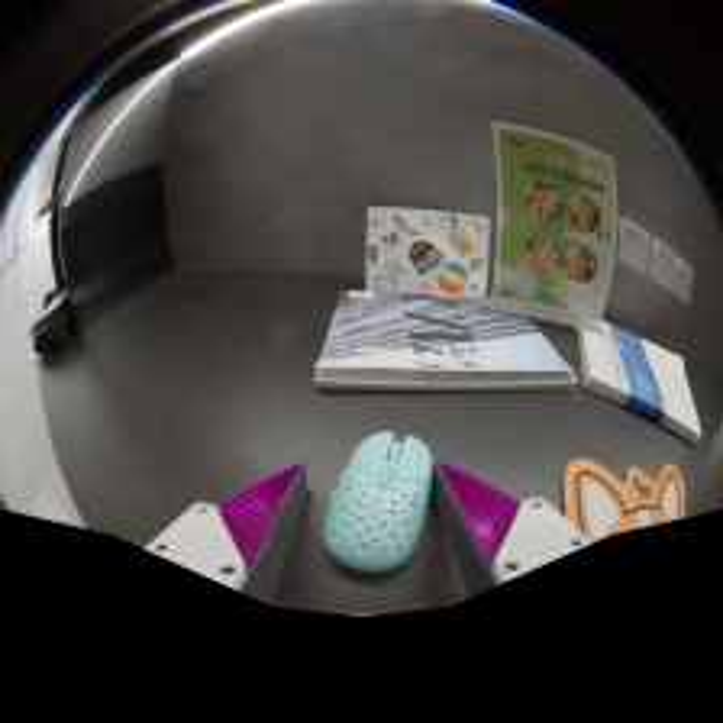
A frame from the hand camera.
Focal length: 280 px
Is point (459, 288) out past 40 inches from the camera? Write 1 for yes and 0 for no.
0
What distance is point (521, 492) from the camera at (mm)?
175 millimeters
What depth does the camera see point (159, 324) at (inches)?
17.1 inches
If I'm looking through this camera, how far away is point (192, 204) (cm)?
59.6 centimeters
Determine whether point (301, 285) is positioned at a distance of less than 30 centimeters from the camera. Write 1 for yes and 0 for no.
0
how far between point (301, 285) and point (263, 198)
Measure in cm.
23.8 centimeters
